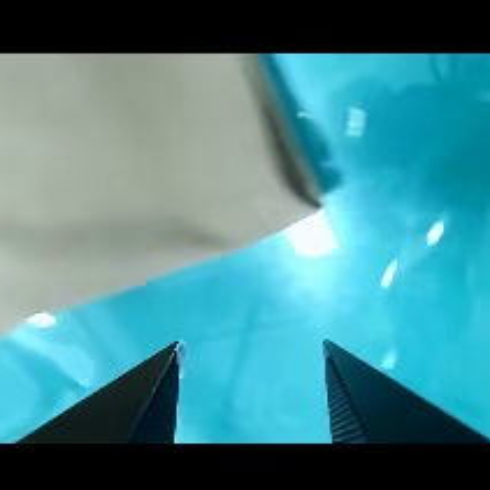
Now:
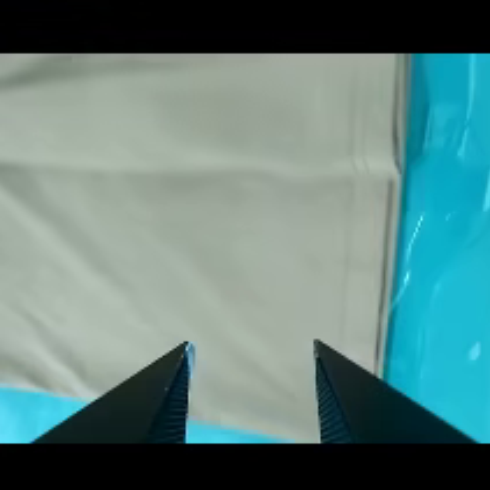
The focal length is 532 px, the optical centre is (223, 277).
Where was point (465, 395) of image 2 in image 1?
[389, 197]
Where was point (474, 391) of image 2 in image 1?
[398, 183]
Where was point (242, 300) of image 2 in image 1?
[68, 199]
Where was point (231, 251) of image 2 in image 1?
[20, 141]
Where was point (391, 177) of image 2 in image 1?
out of view
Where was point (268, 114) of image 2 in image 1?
out of view
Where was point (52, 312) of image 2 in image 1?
out of view
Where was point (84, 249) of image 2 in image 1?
out of view
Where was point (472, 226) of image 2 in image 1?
out of view
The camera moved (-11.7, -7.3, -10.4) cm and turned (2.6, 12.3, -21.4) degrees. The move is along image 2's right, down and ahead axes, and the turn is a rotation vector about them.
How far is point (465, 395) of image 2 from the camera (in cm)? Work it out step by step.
Match in image 1: (389, 197)
Lens distortion: small
Without the rotation = (389, 197) rotated by (-2.6, -12.3, 21.4) degrees = (284, 266)
Parallax in x = 284 - 465 = -181 px
Pixels from centre = 284 - 223 = 61 px
Depth = (focal length · move right - pixels from centre · move ahead) / parallax = (532 · (-11.7) - 61 · (-10.4)) / (-181) = (-6224.4 - (-634.4)) / (-181) = -5590 / (-181) = 30.9 cm
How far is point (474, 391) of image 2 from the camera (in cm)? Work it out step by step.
Match in image 1: (398, 183)
Lens distortion: small
Without the rotation = (398, 183) rotated by (-2.6, -12.3, 21.4) degrees = (296, 257)
Parallax in x = 296 - 474 = -178 px
Pixels from centre = 296 - 223 = 73 px
Depth = (focal length · move right - pixels from centre · move ahead) / parallax = (532 · (-11.7) - 73 · (-10.4)) / (-178) = (-6224.4 - (-759.2)) / (-178) = -5465.2 / (-178) = 30.7 cm
